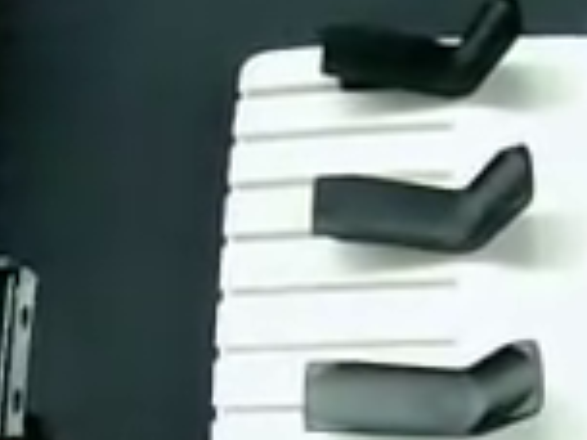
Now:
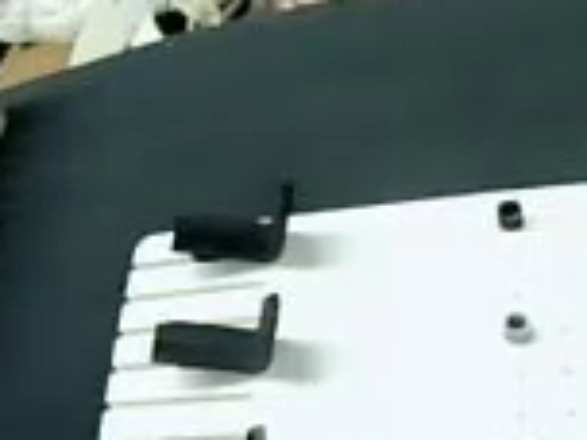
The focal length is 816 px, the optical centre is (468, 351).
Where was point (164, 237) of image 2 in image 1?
[294, 55]
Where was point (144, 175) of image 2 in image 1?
out of view
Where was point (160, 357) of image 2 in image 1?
[317, 224]
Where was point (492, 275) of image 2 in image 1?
out of view
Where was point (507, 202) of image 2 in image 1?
out of view
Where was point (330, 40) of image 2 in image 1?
out of view
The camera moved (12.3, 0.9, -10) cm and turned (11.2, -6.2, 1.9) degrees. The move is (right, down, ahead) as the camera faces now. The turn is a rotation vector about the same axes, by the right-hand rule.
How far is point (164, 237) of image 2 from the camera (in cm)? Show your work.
In image 1: (294, 55)
Lens distortion: too large to triangulate
Depth by eye ~ 41.0 cm
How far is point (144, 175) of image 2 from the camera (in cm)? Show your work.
In image 1: out of view, so can't triangulate
Depth by eye ~ 44.9 cm
